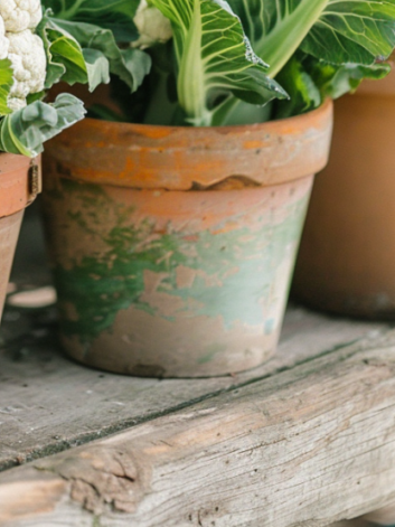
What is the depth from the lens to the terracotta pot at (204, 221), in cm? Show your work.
Opposite edges: (43, 161), (326, 161)
Physical size across the view ≈ 17.0 cm
Size in the image = 326 − 43 = 283 px
Focal length ≈ 2500 px
Depth = focal length × physical size ÷ size in the image = 2500 × 17.0 ÷ 283 = 150.2 cm
